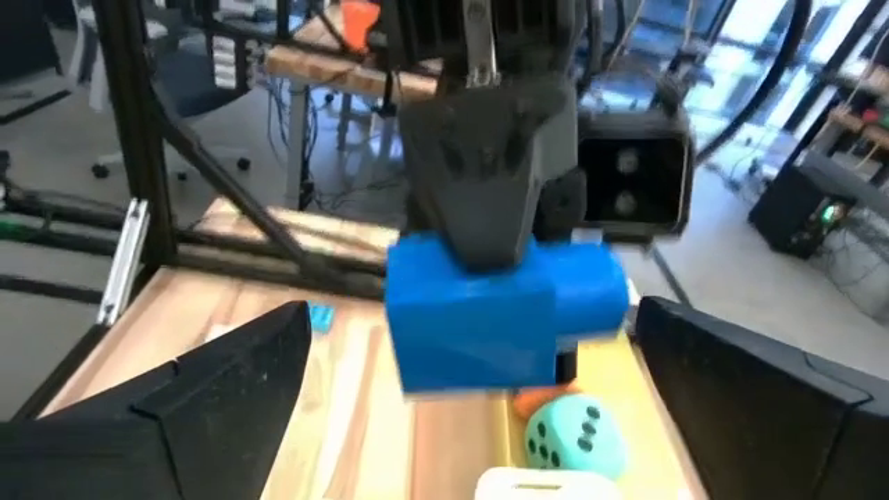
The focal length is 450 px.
| viewer distance to the blue block near (482, 327) (cm) | 10 |
